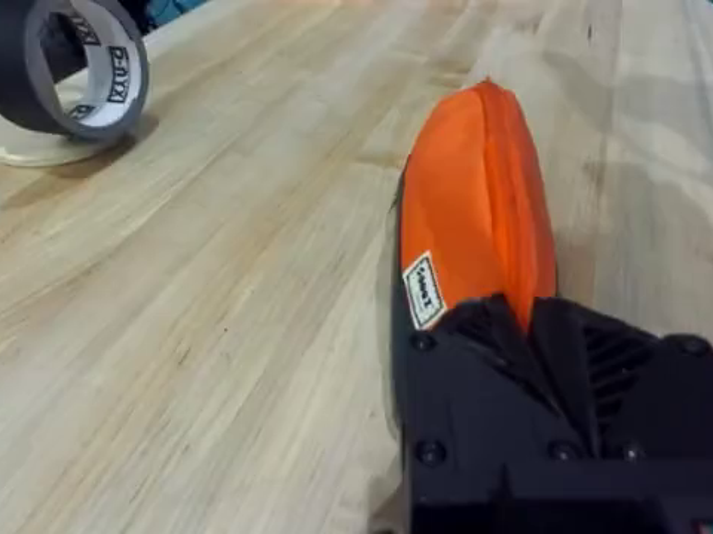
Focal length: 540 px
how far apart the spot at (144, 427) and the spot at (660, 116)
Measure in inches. 18.9 inches.
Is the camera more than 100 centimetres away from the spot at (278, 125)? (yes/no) No.
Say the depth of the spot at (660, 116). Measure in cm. 47.3 centimetres.
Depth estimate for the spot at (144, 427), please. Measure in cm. 24.6 centimetres.
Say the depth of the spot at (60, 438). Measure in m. 0.242 metres.
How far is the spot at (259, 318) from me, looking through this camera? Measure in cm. 29.3 centimetres.
